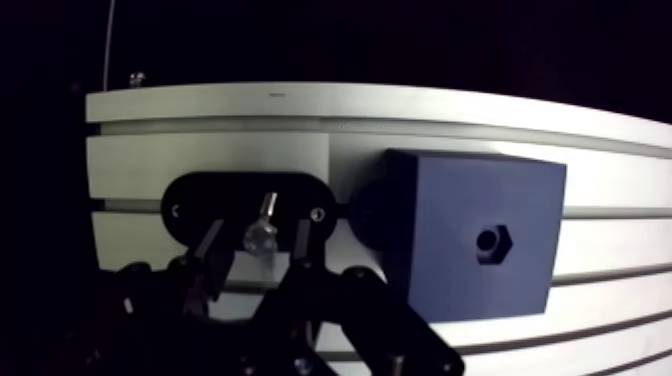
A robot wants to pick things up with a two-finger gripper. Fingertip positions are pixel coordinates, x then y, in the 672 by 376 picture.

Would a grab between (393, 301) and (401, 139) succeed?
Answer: Yes

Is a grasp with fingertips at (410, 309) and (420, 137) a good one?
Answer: Yes

